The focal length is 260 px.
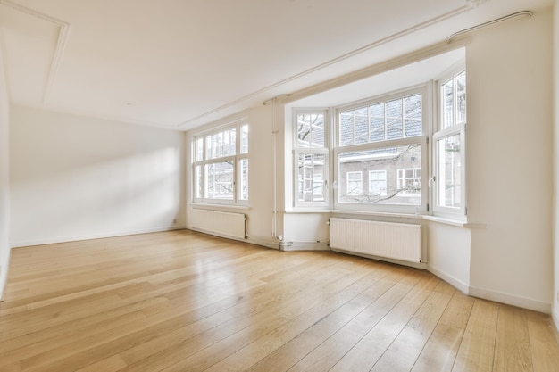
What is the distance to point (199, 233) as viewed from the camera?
6.32 meters

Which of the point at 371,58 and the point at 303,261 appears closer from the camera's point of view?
the point at 371,58

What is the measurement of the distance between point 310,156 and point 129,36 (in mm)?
2970

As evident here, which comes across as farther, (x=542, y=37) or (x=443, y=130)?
(x=443, y=130)

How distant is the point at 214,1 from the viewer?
218cm

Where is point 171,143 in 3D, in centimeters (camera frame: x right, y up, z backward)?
(-283, 112, -675)

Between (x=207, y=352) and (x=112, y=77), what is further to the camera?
(x=112, y=77)

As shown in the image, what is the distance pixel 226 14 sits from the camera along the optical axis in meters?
2.35

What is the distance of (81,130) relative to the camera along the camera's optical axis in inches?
214

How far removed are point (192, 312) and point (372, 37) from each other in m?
3.21

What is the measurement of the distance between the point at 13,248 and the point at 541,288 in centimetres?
744

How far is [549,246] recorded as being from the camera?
2.21 metres

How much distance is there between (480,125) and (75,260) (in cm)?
555

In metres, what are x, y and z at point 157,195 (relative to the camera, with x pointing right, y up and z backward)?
(-3.05, -0.25, -6.48)

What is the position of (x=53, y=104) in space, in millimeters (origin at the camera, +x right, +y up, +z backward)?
(-4187, 1503, -4793)

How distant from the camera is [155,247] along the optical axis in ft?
15.6

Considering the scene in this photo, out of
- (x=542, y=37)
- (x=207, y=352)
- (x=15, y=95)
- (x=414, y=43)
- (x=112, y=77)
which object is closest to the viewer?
(x=207, y=352)

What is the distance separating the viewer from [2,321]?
2.11m

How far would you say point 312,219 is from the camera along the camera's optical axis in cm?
441

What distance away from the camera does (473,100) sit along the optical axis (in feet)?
8.50

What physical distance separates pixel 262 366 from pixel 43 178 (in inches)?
228

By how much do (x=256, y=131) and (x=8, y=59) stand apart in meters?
3.40

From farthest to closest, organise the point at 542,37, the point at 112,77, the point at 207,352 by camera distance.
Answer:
1. the point at 112,77
2. the point at 542,37
3. the point at 207,352
